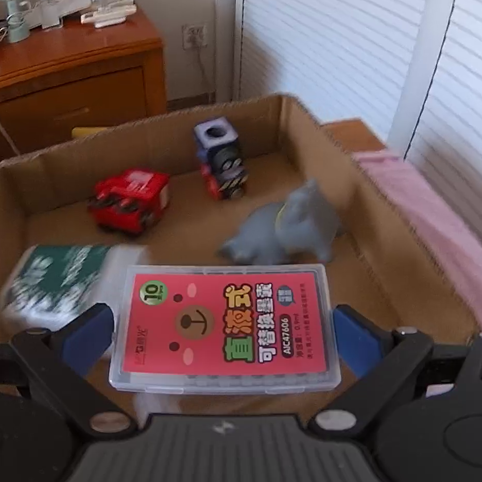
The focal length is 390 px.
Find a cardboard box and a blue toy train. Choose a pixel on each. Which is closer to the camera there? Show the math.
Cardboard box: pixel (392, 228), depth ≈ 21.9 cm
Blue toy train: pixel (221, 161), depth ≈ 28.1 cm
Compare the depths: 21.9 < 28.1
Answer: cardboard box
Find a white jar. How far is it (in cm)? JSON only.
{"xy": [57, 285], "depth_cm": 19.5}
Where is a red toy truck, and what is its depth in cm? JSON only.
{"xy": [131, 202], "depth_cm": 26.8}
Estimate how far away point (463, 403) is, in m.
0.055
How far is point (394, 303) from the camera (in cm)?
23.1
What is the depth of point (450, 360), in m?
0.080
